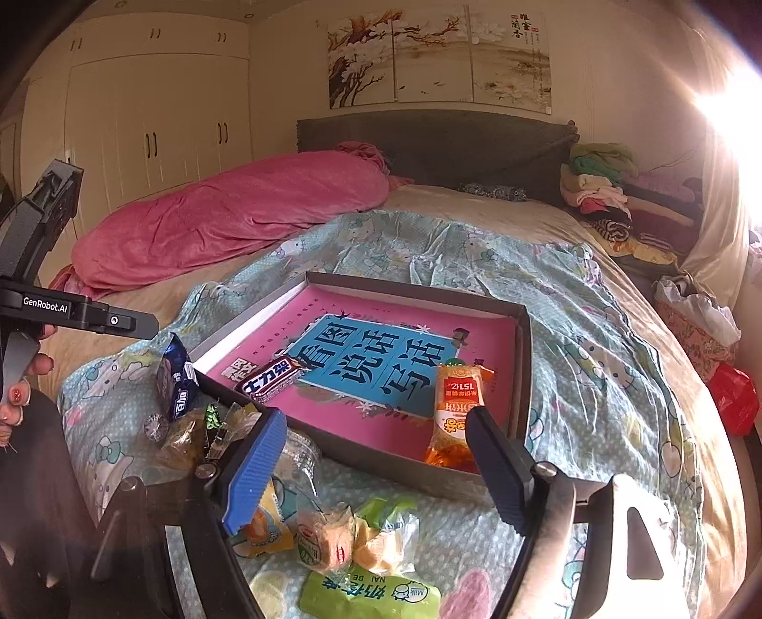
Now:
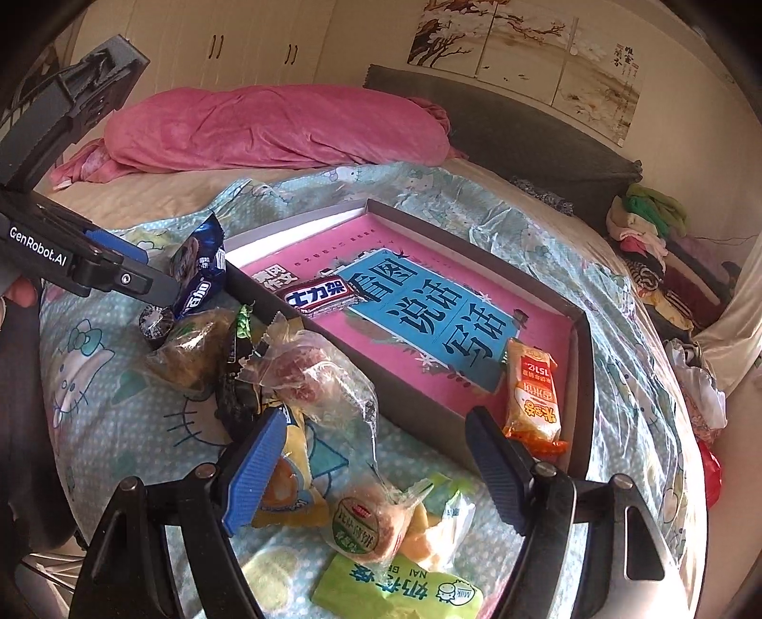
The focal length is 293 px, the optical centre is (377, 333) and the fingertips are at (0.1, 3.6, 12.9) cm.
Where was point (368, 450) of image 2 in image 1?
[310, 489]
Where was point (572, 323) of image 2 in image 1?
[516, 321]
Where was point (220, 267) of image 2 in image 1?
[190, 377]
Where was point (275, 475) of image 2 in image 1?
[254, 517]
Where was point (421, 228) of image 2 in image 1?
[358, 283]
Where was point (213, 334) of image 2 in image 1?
[196, 429]
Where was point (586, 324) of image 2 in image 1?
[527, 318]
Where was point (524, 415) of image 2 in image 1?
[444, 433]
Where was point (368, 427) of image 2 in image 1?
[307, 475]
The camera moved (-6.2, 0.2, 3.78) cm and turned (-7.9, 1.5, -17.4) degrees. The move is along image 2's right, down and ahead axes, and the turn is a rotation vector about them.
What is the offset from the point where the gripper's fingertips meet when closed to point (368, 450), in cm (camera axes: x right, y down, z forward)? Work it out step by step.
Same point in image 1: (310, 489)
Lens distortion: too large to triangulate
Depth ≈ 12.1 cm
Right of the camera ≈ -0.4 cm
Down from the camera ≈ 5.1 cm
From the fingertips = (right, down, depth) - fingertips = (-0.4, 5.1, 12.1) - (0.1, 3.6, 12.9) = (-0.5, 1.5, -0.8) cm
Would the fingertips close on that exact spot? maybe
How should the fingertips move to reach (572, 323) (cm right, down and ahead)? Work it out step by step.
Same point in image 1: (516, 321)
Lens distortion: too large to triangulate
Depth ≈ 27.0 cm
Right of the camera ≈ 21.3 cm
Down from the camera ≈ -1.1 cm
From the fingertips = (right, down, depth) - fingertips = (21.3, -1.1, 27.0) - (0.1, 3.6, 12.9) = (21.2, -4.7, 14.1) cm
Would the fingertips close on that exact spot? no
